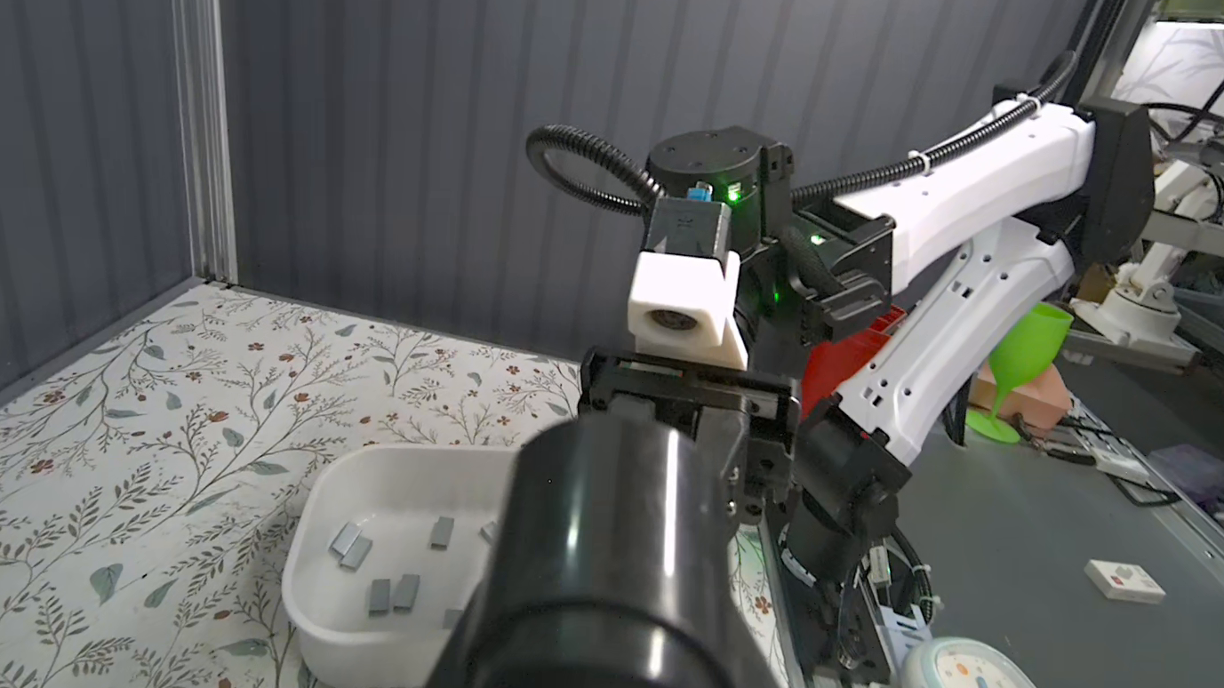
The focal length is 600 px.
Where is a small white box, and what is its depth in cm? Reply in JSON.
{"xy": [1122, 579], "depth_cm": 58.5}
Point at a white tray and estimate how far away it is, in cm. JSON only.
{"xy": [388, 490], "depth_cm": 50.6}
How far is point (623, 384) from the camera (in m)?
0.27
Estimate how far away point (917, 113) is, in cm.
70.0
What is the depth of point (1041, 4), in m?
0.65
